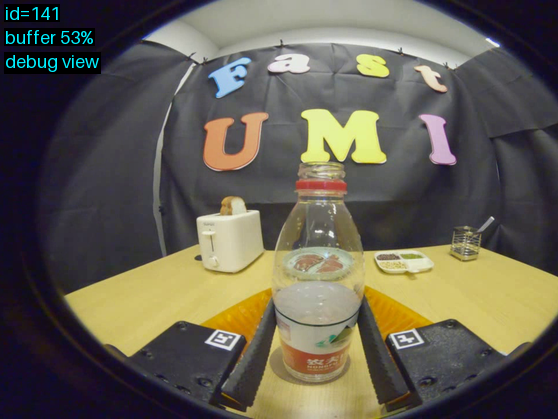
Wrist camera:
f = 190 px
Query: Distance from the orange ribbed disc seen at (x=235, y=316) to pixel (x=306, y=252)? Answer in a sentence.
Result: As the crow flies, pixel (x=306, y=252) to the orange ribbed disc seen at (x=235, y=316) is 64 millimeters.
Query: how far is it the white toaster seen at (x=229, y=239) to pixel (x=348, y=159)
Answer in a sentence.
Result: In the real scene, the white toaster seen at (x=229, y=239) and pixel (x=348, y=159) are separated by 532 millimeters, point to point.
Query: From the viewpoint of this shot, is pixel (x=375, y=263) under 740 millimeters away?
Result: yes
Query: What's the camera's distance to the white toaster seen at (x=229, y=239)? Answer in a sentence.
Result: The scene depth at the white toaster seen at (x=229, y=239) is 441 millimeters.
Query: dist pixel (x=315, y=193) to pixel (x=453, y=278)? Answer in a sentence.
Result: Between pixel (x=315, y=193) and pixel (x=453, y=278), the distance is 429 millimeters.
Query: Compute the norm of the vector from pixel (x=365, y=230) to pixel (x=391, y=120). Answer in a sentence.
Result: The distance of pixel (x=365, y=230) from pixel (x=391, y=120) is about 561 millimeters.
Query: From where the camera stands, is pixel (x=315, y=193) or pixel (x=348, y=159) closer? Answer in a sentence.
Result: Looking at pixel (x=315, y=193) and pixel (x=348, y=159), what sits nearer the lens is pixel (x=315, y=193).
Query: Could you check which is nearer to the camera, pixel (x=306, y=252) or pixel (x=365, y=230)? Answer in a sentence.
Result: Depth-wise, of pixel (x=306, y=252) and pixel (x=365, y=230), the nearer is pixel (x=306, y=252).
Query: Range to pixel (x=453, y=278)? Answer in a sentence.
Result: From where the picture was taken, pixel (x=453, y=278) is about 258 millimeters away.
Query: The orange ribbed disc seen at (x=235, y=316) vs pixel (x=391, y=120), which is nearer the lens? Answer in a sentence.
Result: Weighing the orange ribbed disc seen at (x=235, y=316) against pixel (x=391, y=120) for camera distance, the nearer is the orange ribbed disc seen at (x=235, y=316).
